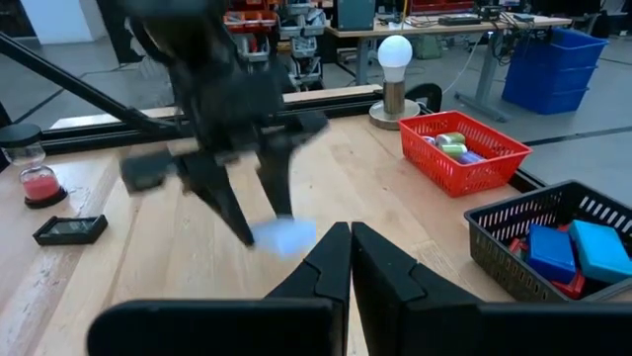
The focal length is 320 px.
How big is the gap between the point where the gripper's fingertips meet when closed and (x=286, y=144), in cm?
19.0

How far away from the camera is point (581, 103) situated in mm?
2907

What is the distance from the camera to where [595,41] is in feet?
8.136

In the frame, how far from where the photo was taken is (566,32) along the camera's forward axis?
2521mm

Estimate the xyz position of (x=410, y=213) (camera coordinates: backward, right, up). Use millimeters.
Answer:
(-392, 114, -41)

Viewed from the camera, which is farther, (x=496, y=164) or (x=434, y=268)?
(x=496, y=164)

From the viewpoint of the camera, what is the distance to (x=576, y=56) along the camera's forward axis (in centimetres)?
247.2

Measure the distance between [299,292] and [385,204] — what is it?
359 mm

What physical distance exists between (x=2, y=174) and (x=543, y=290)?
2.333ft

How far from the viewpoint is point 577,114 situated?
2.704 meters

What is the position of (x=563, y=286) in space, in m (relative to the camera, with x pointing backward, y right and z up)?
(-0.278, 0.216, -0.093)

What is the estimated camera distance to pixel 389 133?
1.898ft

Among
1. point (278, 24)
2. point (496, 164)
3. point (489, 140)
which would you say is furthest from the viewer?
point (278, 24)

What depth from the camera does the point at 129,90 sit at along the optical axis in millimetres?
2987

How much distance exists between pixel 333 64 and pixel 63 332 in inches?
146.87

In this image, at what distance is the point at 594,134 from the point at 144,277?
309.1cm

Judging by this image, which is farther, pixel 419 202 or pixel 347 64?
pixel 347 64

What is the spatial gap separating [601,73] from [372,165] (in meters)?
4.585

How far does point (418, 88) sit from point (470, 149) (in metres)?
0.232

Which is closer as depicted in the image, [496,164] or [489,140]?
[496,164]

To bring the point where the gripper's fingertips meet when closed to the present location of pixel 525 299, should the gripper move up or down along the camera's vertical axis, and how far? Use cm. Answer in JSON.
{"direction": "down", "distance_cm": 8.2}

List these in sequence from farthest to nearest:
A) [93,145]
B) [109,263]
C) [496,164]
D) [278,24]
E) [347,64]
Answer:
[347,64] > [278,24] > [93,145] > [496,164] > [109,263]

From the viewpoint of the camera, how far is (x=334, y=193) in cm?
43.2

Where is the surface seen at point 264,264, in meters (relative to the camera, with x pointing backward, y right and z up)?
(-0.329, -0.055, -0.087)

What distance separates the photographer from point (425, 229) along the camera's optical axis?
14.40 inches

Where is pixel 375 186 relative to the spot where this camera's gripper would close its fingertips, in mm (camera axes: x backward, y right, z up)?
(-334, 70, 9)

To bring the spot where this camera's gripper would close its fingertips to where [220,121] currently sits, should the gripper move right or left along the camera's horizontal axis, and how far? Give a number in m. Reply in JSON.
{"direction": "left", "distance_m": 0.085}
